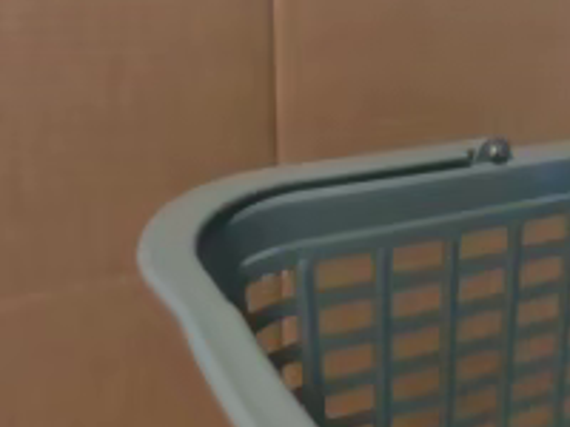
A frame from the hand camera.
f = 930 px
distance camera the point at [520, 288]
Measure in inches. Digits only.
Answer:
17.7
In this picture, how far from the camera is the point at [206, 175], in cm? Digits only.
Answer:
51.4
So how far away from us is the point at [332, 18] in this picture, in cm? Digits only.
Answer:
50.5
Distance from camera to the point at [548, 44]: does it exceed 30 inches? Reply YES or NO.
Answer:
NO.
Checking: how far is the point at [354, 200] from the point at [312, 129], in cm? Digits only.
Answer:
13.1
